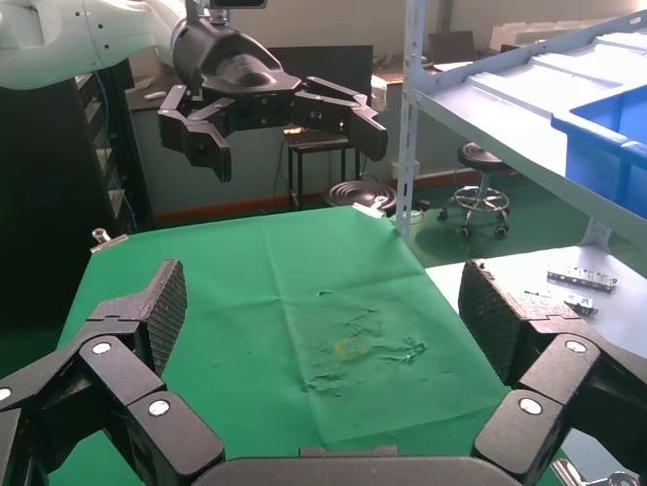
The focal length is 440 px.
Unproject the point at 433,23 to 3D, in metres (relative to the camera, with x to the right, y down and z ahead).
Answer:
(0.615, -1.236, 2.526)

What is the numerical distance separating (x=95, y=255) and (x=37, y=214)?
3.424ft

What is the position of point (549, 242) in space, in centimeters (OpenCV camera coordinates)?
(117.7, -0.2, 236.4)

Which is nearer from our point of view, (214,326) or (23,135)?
(214,326)

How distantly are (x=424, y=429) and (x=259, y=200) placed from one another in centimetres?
221.5

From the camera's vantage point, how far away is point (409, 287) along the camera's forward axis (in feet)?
2.387

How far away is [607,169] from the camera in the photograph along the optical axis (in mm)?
387

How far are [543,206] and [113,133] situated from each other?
242.5 centimetres

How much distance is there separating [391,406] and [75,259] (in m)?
1.633

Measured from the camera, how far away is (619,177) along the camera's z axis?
0.371 meters

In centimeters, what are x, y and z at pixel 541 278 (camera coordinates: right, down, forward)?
(43.3, 7.2, 90.1)

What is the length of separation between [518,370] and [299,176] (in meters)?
2.291

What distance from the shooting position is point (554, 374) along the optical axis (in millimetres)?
91

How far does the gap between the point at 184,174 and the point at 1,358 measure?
1.233 meters

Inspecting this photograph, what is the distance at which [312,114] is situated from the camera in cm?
34.1

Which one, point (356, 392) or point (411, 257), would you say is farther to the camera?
point (411, 257)

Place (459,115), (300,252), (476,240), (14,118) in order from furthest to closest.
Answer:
(476,240)
(14,118)
(300,252)
(459,115)

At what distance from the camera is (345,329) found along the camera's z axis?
2.121ft

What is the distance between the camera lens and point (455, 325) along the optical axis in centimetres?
65.0

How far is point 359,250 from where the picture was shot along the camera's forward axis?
821 mm

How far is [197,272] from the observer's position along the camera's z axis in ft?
2.510

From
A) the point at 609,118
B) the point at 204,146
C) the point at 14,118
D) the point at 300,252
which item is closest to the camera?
the point at 204,146

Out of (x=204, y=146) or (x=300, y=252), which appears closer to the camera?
(x=204, y=146)
